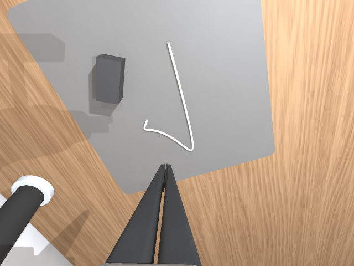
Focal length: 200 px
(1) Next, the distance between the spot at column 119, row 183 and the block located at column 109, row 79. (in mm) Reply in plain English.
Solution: Around 278 mm, point to point.
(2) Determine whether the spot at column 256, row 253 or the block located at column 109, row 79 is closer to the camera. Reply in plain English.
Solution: The block located at column 109, row 79 is closest.
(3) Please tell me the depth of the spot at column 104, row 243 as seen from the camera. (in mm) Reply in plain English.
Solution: About 624 mm from the camera.
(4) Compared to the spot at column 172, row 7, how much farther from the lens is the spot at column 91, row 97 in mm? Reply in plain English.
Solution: 69 mm.
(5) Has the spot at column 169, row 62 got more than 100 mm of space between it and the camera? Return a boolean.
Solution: true
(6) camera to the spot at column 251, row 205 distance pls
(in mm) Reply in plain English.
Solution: It's about 560 mm away.
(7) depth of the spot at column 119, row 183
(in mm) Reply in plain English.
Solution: 500 mm from the camera.
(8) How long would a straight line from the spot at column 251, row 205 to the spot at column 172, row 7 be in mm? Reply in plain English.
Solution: It's about 522 mm.
